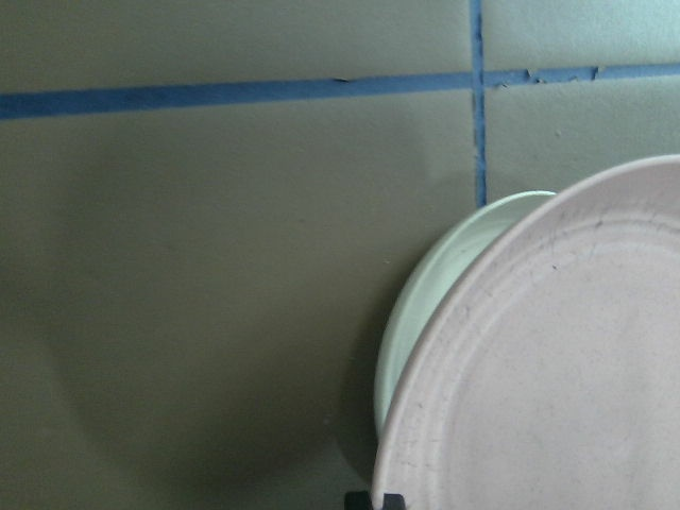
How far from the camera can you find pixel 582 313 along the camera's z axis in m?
0.204

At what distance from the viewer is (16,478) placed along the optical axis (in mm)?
206

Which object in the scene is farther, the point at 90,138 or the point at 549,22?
the point at 549,22

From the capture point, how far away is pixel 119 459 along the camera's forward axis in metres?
0.226

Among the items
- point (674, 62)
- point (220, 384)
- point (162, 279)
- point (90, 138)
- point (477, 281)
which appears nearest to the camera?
point (477, 281)

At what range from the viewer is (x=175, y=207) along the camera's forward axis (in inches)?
8.83

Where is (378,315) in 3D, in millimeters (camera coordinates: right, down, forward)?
(23, 34, 291)

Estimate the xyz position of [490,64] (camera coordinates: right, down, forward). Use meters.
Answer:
(0.094, -0.121, 0.310)

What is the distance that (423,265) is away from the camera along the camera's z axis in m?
0.279

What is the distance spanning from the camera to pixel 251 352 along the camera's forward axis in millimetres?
253

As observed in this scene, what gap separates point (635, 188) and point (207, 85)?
0.186 metres

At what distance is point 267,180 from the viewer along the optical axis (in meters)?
0.245

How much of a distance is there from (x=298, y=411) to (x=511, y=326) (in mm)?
133

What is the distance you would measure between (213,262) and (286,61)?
0.105 metres

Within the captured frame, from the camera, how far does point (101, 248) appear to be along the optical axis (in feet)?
0.690

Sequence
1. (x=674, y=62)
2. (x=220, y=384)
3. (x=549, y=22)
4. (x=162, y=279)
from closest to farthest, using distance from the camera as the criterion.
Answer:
(x=162, y=279)
(x=220, y=384)
(x=549, y=22)
(x=674, y=62)

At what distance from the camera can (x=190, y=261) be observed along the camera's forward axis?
0.758 feet

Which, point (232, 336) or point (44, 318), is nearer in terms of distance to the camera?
point (44, 318)

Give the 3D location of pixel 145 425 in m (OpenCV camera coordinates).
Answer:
(-0.091, 0.078, 0.230)

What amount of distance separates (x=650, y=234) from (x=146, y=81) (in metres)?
0.226

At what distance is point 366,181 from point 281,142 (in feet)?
0.178

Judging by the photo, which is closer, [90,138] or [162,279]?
[90,138]

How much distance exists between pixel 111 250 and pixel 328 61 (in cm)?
14.0
